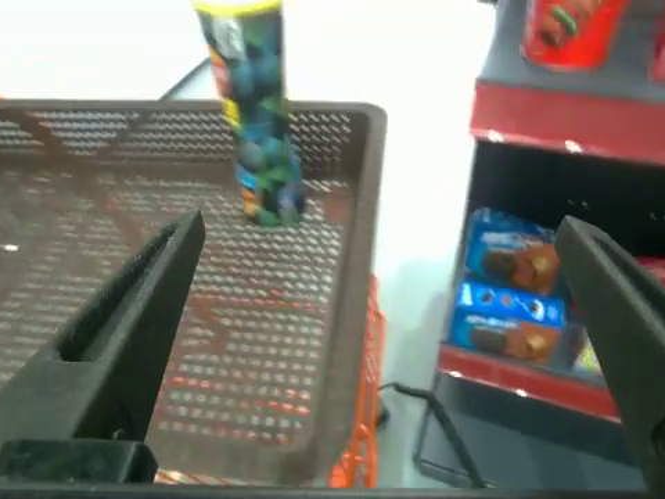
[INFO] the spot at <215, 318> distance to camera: 40.2 centimeters
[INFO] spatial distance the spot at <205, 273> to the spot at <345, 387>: 21.3 centimeters
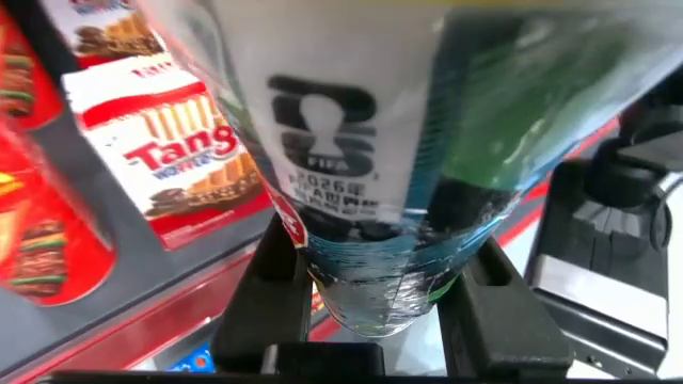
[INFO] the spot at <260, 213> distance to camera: 31.3 centimeters
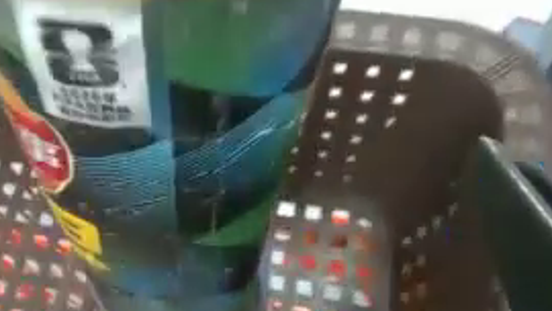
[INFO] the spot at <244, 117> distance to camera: 10.2 centimeters
